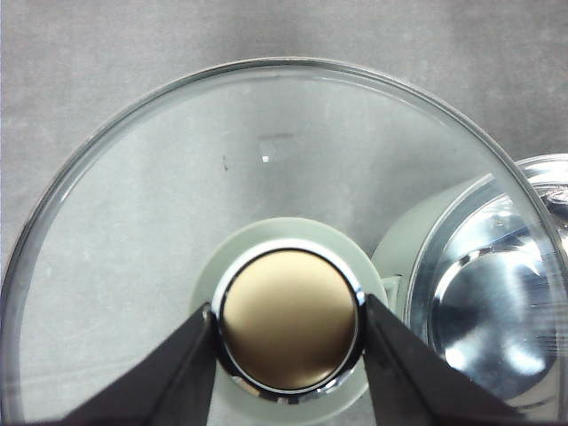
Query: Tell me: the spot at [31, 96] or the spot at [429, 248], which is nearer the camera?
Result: the spot at [429, 248]
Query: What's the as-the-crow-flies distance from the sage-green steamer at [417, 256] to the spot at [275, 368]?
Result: 7.0 inches
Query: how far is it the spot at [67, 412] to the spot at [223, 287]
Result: 13.3 inches
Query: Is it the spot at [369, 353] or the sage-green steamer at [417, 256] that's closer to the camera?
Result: the spot at [369, 353]
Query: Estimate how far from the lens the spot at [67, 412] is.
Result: 14.0 inches
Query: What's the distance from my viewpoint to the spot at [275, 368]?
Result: 4.3 inches
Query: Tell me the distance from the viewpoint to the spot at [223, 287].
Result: 4.5 inches
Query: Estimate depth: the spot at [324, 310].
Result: 4.4 inches
